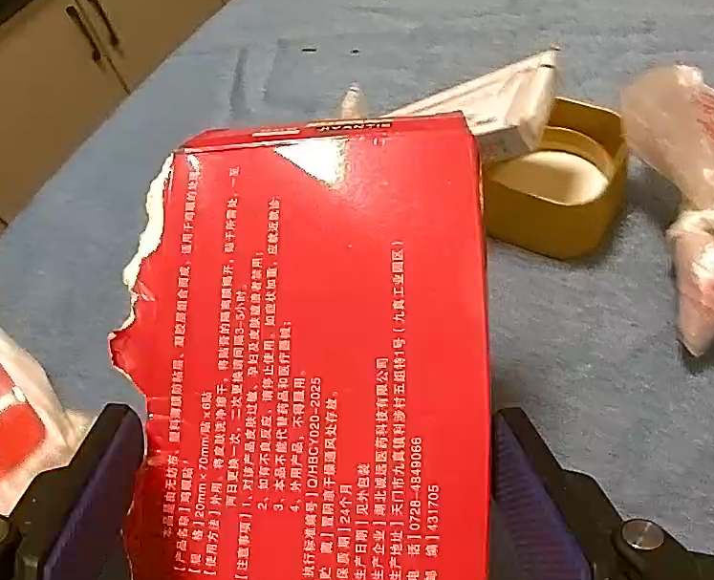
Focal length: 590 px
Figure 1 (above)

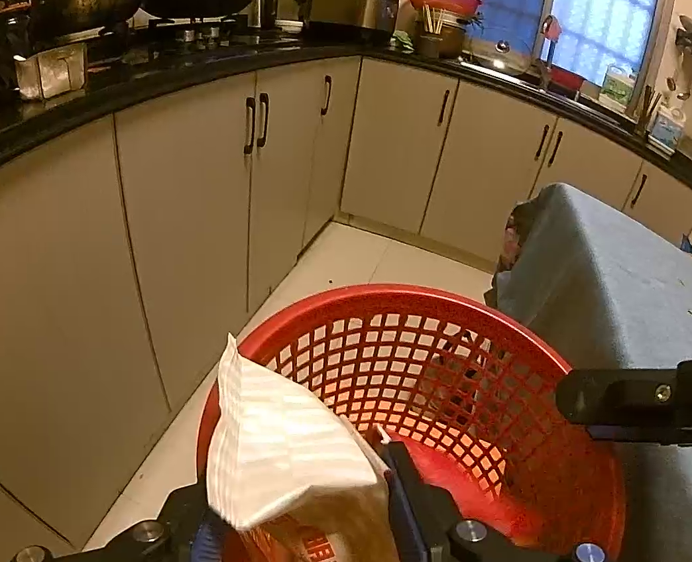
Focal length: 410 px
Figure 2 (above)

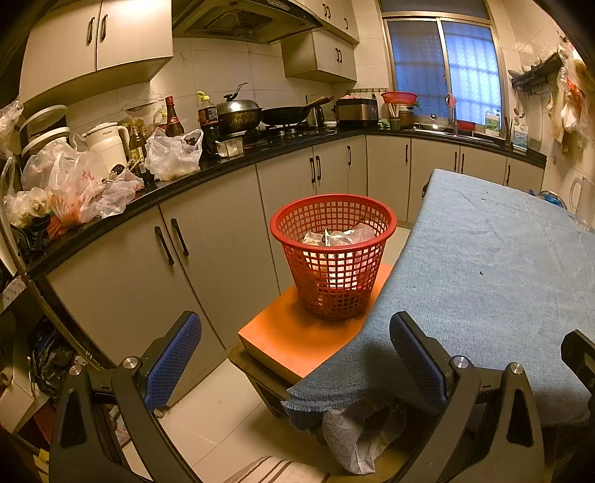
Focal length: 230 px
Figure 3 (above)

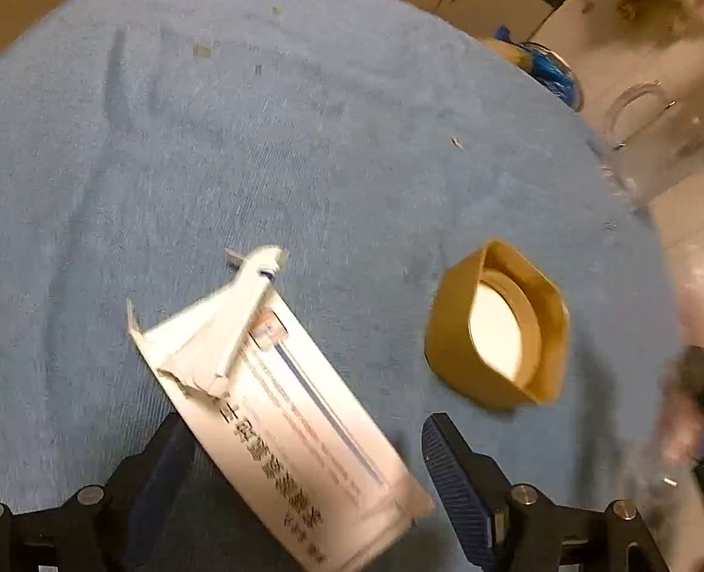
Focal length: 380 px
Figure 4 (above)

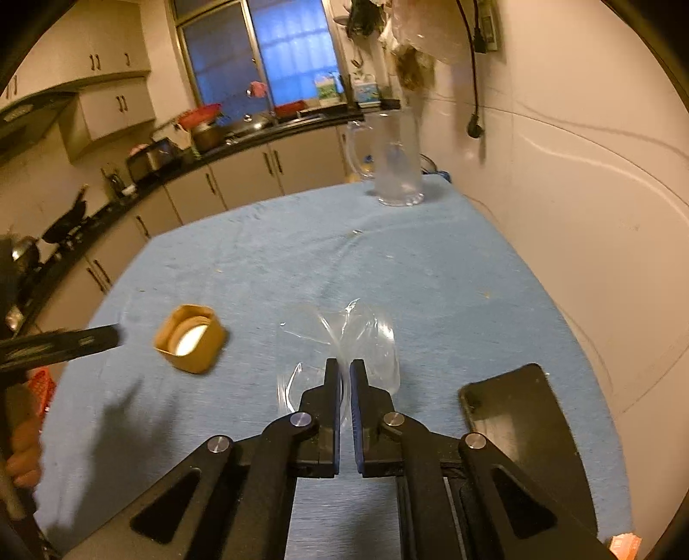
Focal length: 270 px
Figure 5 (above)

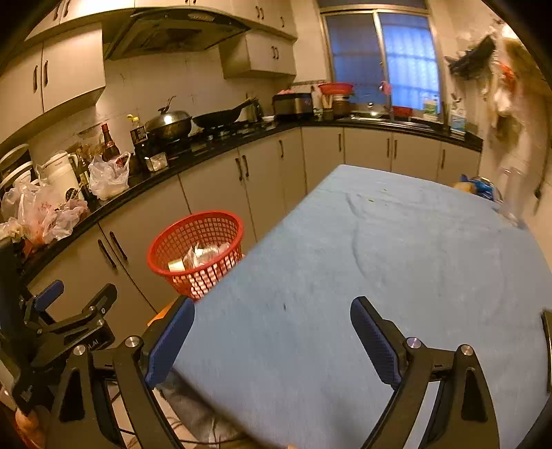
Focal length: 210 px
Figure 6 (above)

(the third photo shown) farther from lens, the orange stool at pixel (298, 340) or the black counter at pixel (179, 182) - the black counter
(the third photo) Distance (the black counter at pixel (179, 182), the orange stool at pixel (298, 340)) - 52.4 centimetres
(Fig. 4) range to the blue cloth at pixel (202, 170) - 15.5 centimetres
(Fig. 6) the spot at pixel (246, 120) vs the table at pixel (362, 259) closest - the table at pixel (362, 259)
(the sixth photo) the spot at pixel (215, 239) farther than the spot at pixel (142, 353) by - 45.0 centimetres
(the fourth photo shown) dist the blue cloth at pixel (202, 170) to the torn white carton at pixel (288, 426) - 11.7 centimetres
